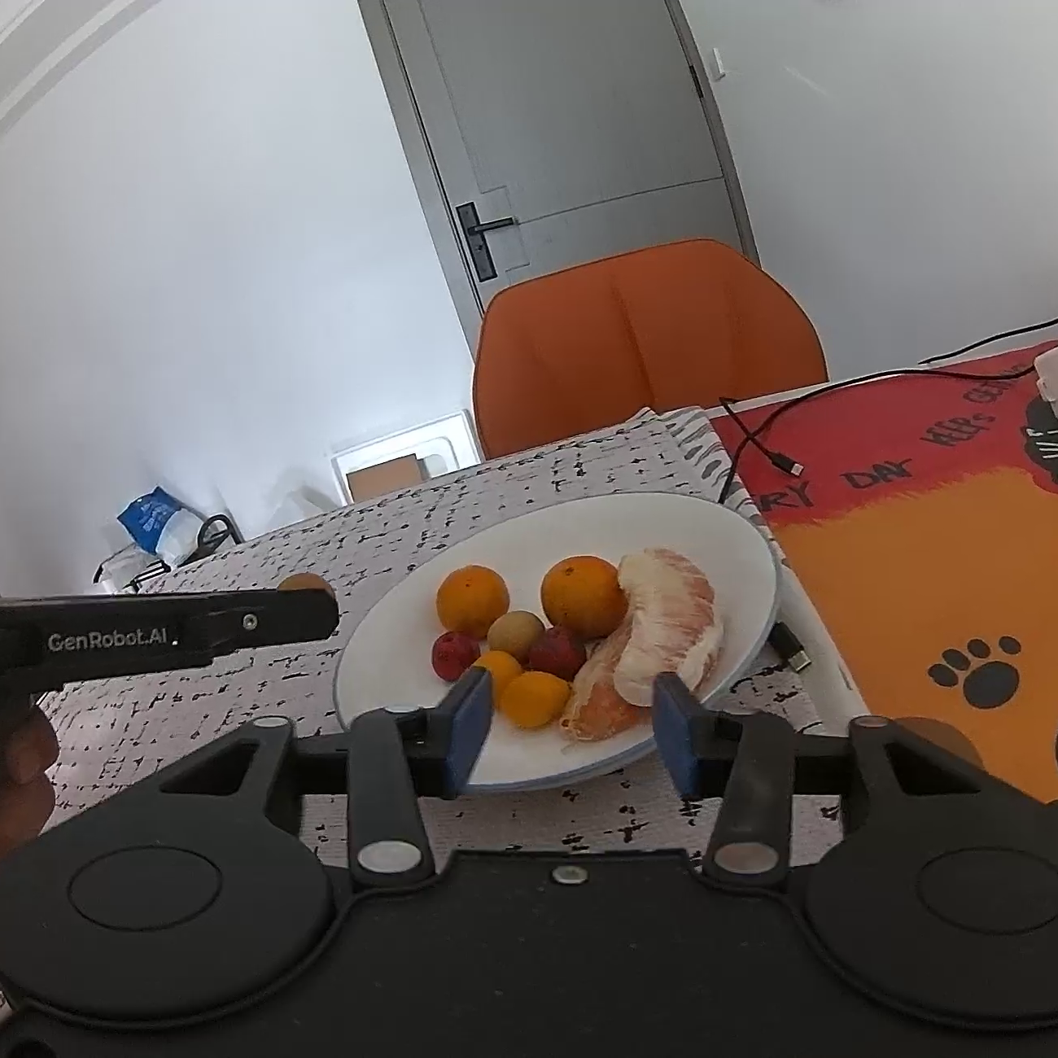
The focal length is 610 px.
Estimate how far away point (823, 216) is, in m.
1.114
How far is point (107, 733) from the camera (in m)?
0.341
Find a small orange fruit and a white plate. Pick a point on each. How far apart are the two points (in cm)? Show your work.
Small orange fruit: at (469, 601), depth ~ 30.8 cm
White plate: at (387, 655), depth ~ 29.3 cm
Difference in the image plane ~ 4.8 cm
Depth difference = 30.8 - 29.3 = 1.5 cm
Straight-line distance = sqrt(difference in the image plane**2 + depth difference**2) = sqrt(4.8**2 + 1.5**2) = 5.0 cm
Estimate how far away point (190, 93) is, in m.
1.265
